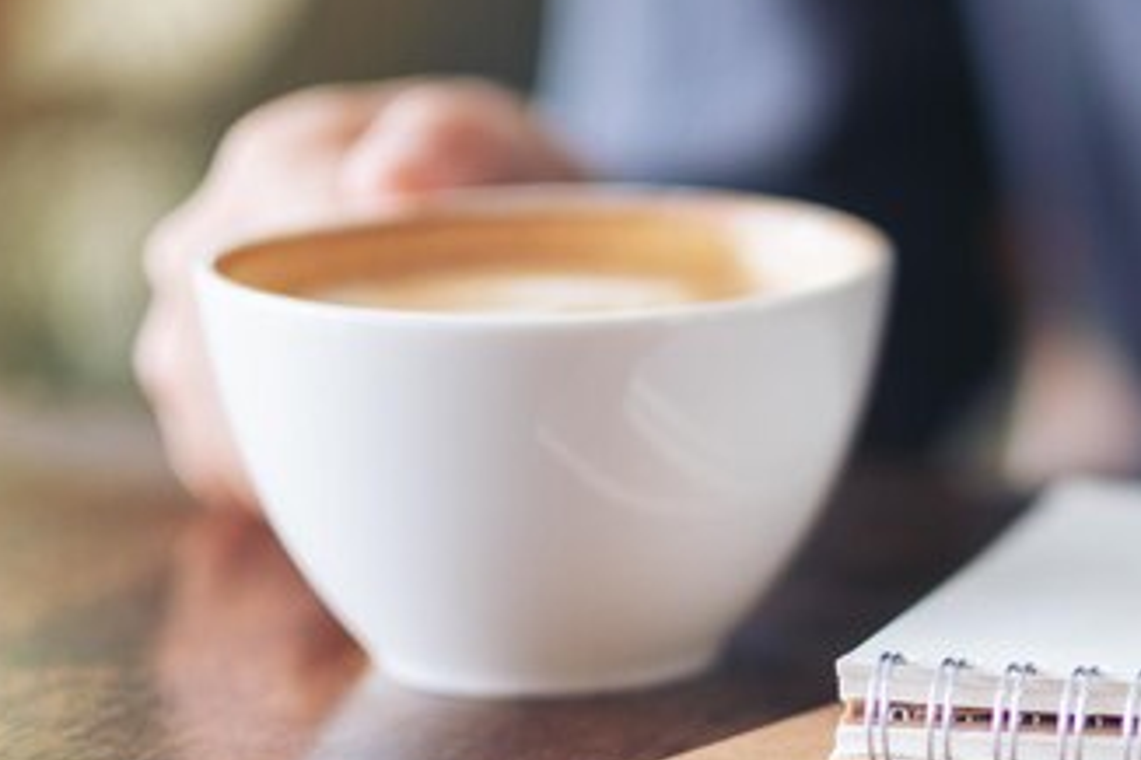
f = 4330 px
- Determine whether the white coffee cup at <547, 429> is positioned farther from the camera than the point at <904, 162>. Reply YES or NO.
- NO
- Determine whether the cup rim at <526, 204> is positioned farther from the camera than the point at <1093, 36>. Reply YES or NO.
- NO
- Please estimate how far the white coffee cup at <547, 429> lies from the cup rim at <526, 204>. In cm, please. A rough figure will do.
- 10 cm
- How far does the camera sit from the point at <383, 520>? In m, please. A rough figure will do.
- 0.65 m
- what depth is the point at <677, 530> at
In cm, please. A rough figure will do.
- 66 cm
